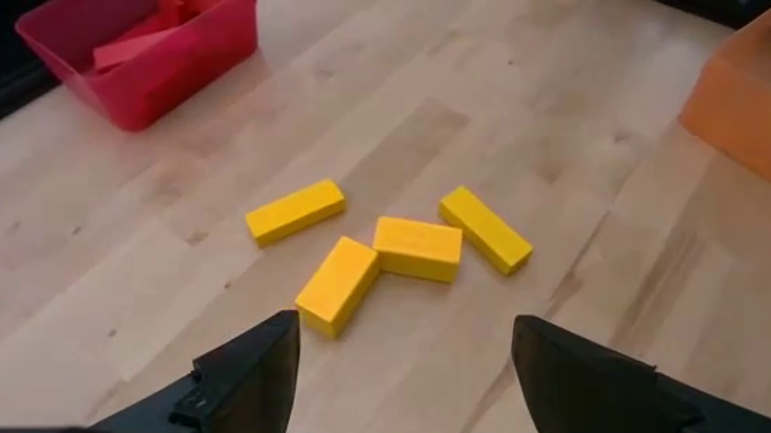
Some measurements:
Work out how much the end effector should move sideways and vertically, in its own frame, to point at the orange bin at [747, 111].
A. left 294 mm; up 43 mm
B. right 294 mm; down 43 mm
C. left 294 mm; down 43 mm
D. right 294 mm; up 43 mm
D
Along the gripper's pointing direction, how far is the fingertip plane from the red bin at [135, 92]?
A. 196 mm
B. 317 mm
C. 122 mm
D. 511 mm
B
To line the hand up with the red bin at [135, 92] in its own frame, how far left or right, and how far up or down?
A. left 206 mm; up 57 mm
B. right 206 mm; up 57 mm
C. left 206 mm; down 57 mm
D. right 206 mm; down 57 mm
A
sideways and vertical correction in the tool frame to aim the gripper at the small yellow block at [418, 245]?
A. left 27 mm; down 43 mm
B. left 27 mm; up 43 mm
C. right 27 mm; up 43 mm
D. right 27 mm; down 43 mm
D
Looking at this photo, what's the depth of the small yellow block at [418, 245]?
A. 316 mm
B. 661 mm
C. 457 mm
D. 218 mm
A
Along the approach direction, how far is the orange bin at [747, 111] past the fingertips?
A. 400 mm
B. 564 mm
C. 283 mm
C
